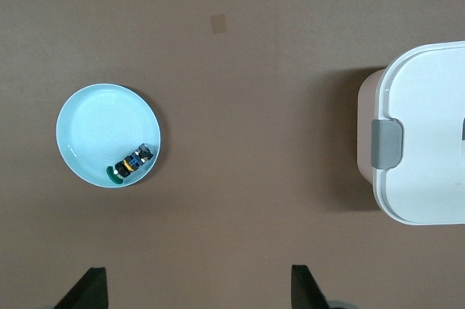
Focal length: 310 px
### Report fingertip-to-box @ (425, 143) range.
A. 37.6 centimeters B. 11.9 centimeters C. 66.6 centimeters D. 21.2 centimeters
A

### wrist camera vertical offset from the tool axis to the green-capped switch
Up 1.2 centimeters

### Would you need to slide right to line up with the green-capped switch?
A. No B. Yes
A

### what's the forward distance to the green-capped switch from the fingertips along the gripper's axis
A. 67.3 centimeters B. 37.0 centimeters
B

